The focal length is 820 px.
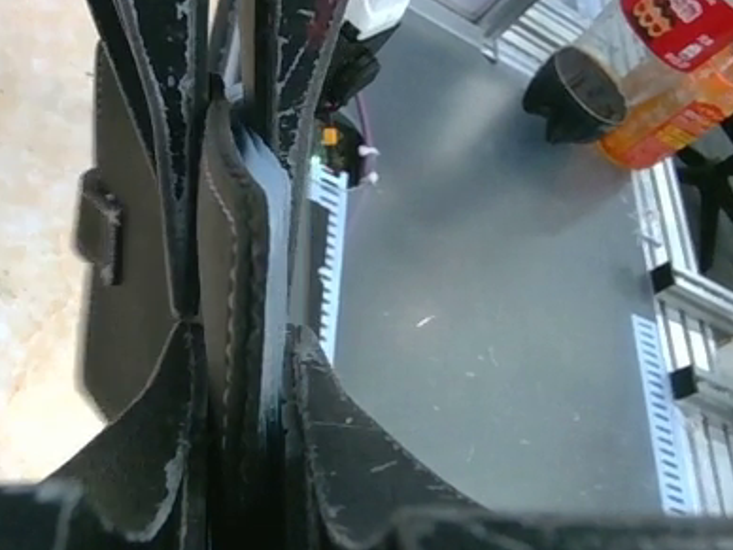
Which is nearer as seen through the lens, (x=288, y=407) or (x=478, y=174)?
(x=288, y=407)

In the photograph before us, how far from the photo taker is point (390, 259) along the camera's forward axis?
27.29 inches

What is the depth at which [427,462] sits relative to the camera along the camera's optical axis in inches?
24.23

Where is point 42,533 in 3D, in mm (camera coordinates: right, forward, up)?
(-16, 38, -12)

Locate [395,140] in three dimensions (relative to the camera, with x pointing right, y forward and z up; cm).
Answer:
(2.4, 77.3, 12.6)

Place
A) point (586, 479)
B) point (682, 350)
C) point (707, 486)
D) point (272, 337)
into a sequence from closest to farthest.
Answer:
1. point (272, 337)
2. point (586, 479)
3. point (707, 486)
4. point (682, 350)

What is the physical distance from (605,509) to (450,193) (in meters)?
0.30

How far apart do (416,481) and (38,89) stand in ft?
1.82

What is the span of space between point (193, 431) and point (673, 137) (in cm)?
92.3

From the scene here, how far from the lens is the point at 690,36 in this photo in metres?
0.80

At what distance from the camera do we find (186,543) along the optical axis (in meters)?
0.08

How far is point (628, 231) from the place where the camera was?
933 millimetres

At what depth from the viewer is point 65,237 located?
52.0 centimetres

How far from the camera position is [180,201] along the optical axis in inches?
5.26

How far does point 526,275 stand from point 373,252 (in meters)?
0.18

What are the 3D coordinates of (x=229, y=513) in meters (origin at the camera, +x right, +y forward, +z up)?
(-0.018, 0.107, -0.031)

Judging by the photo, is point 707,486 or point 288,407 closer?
point 288,407

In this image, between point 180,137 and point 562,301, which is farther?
point 562,301

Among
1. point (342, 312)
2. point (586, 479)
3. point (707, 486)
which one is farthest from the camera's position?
point (707, 486)

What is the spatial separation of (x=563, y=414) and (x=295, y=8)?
25.53 inches

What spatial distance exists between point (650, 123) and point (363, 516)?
92.0 centimetres

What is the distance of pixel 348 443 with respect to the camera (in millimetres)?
95

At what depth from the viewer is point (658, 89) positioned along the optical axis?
0.87 meters
